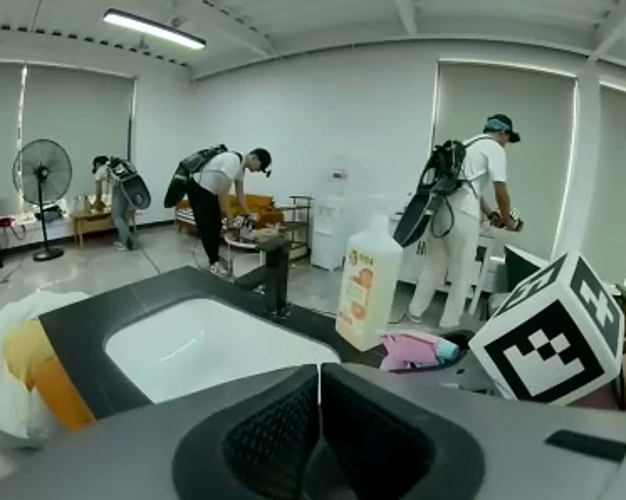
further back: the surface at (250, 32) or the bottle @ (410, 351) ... The surface at (250, 32)
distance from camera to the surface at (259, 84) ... 323 cm
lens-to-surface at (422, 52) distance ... 226 cm
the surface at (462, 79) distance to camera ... 220 cm
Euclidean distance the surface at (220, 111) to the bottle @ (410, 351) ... 445 cm
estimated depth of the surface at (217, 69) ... 336 cm
